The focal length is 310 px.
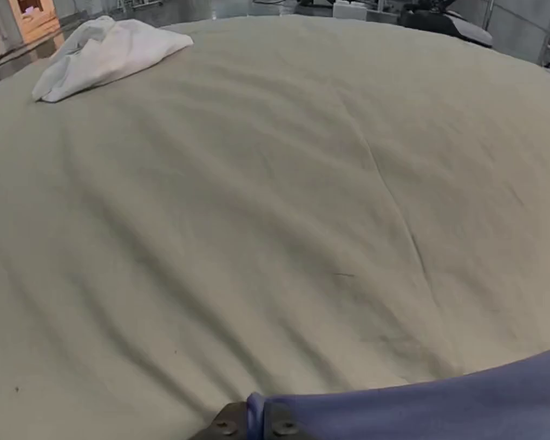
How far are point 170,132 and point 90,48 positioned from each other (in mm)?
255

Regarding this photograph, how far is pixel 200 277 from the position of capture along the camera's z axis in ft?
0.45

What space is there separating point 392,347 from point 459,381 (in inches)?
1.36

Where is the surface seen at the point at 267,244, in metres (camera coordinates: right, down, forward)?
(-0.004, 0.012, 0.152)

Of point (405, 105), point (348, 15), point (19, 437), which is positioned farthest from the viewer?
point (348, 15)

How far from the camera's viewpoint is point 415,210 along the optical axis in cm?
17.1

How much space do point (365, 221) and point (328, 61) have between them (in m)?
0.27

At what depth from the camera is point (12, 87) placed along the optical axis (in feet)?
1.44

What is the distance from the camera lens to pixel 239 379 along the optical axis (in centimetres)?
10.6

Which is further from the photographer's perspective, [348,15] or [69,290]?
[348,15]

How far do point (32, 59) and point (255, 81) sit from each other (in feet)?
15.91

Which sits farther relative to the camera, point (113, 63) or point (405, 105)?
point (113, 63)

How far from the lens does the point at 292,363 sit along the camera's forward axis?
111 mm

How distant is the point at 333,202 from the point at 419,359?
0.10 m

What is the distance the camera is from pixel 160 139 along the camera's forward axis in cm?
22.2

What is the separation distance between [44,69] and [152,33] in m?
0.28

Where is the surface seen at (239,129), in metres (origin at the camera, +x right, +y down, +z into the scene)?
(-0.026, -0.070, 0.227)

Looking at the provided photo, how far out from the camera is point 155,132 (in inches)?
9.05

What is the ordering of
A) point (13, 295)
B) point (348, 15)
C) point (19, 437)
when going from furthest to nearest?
point (348, 15) > point (13, 295) > point (19, 437)

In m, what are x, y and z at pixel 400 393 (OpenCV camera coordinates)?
(0.050, 0.065, 0.099)

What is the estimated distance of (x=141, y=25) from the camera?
0.42m

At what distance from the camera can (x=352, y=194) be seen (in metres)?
0.18

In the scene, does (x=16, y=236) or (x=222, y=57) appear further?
(x=222, y=57)
